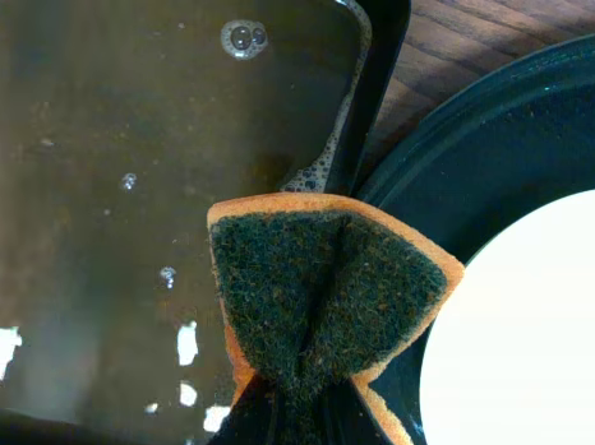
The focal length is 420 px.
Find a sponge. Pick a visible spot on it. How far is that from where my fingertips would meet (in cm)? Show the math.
Where the fingertips would meet: pixel (295, 376), depth ≈ 9.5 cm
Sponge: pixel (337, 282), depth ≈ 8.5 cm
Ahead = object depth − fingertip depth = 8.5 − 9.5 = -1.0 cm
Right of the fingertips ≈ 0.9 cm
Down from the fingertips ≈ -2.3 cm
Straight-line distance = √(ahead² + right² + down²) = √((-1.0)² + 0.9² + (-2.3)²) = 2.7 cm
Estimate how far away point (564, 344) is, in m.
0.21
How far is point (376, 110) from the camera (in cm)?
19.2
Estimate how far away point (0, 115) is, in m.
0.19
